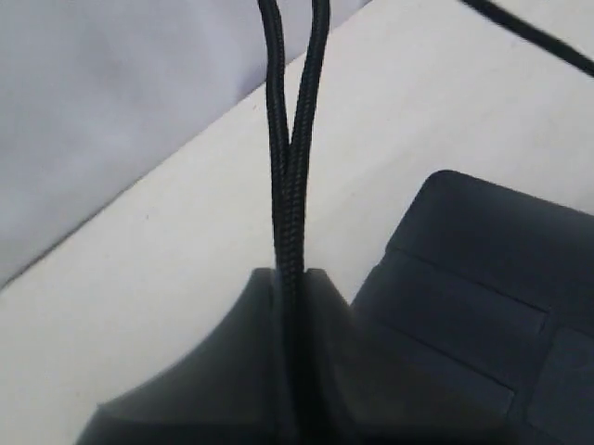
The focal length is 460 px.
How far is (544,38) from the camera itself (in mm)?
407

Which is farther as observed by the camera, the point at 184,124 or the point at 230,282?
the point at 184,124

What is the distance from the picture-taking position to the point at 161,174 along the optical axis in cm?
43.1

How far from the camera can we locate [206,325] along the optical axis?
32.4cm

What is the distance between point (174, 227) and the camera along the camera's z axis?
1.285 feet

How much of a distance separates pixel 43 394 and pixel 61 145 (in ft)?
0.600

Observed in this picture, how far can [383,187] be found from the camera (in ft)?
1.157

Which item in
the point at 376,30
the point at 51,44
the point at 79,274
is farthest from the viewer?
the point at 376,30

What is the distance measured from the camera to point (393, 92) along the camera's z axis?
417mm

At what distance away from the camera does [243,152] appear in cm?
42.3

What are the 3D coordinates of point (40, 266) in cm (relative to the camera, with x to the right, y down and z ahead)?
(-22.1, 5.6, 40.1)

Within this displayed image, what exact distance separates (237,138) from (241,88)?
0.050 m

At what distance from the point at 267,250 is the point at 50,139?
0.601ft

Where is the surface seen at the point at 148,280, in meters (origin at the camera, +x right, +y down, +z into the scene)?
(-0.116, 0.063, 0.365)

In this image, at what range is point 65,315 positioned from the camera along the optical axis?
1.203 feet

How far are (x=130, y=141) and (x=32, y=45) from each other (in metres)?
0.106

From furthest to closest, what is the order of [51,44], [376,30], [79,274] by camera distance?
[376,30] > [79,274] > [51,44]

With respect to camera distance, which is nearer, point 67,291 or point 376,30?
point 67,291

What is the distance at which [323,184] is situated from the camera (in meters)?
0.371

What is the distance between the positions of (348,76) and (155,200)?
0.218 meters

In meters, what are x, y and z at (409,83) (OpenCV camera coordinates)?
(0.104, -0.108, 0.418)

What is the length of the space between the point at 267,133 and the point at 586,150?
25.6 cm
